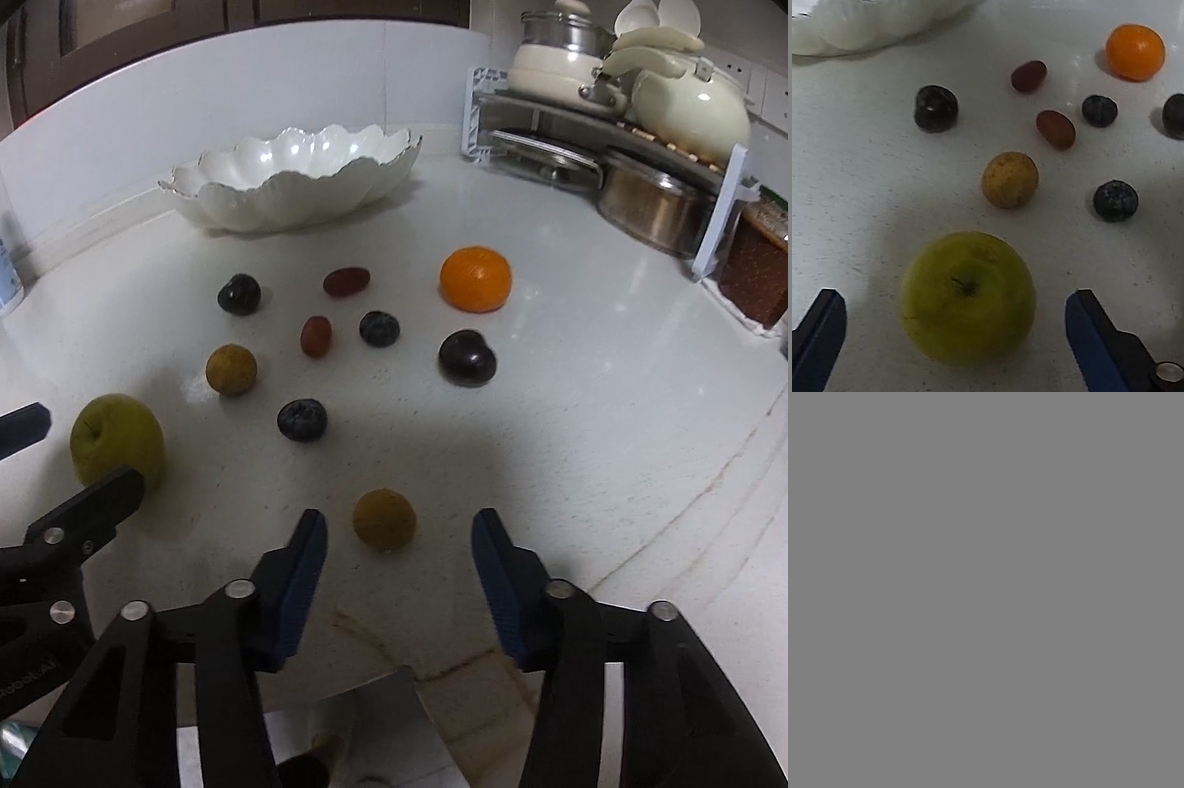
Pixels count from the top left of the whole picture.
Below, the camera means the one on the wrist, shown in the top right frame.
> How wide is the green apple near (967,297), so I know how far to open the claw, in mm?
Best guess: 45 mm.
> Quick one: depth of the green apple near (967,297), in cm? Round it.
12 cm.
